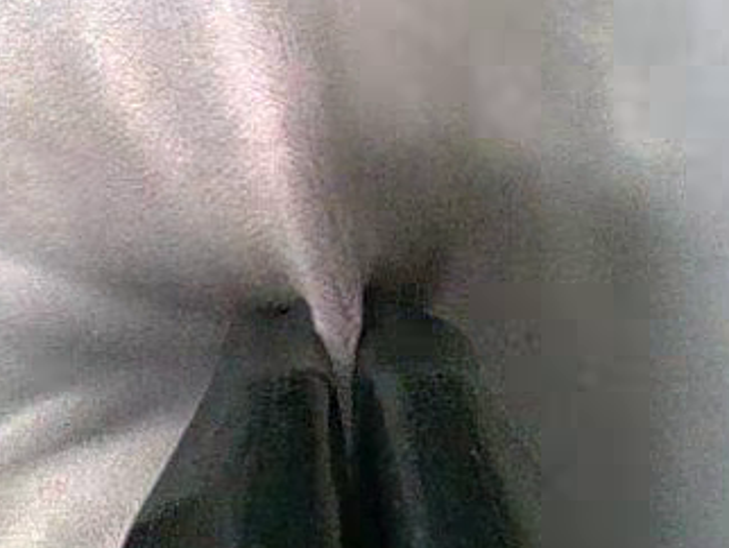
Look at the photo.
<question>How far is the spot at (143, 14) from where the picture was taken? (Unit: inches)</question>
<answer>Approximately 3.7 in.</answer>
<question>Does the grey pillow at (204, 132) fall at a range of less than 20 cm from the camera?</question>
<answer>yep</answer>
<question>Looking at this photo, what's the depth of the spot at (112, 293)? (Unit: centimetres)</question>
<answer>Approximately 9.4 cm.</answer>
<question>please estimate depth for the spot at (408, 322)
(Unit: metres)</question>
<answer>Roughly 0.089 m.</answer>
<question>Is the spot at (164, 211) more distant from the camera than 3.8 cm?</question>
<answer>yep</answer>
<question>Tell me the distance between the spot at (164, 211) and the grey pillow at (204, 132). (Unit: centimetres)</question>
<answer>The distance is about 0.9 cm.</answer>
